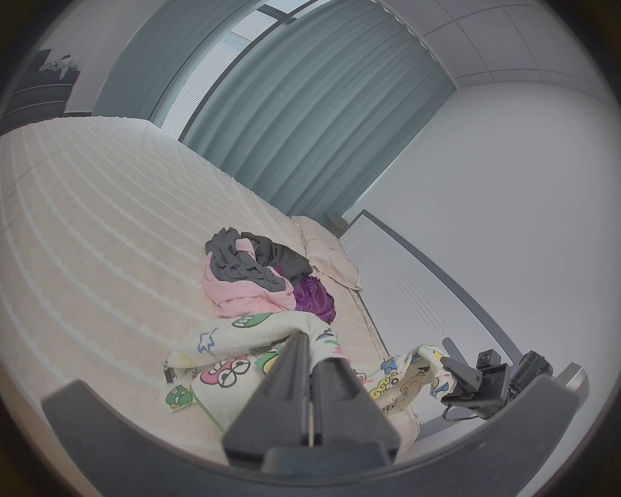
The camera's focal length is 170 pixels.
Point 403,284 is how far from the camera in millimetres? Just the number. 786
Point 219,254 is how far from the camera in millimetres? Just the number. 425
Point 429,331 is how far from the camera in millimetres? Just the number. 561
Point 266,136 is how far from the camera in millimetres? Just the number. 1283
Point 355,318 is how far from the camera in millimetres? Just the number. 783
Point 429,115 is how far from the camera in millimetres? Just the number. 1285
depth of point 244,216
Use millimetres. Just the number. 802
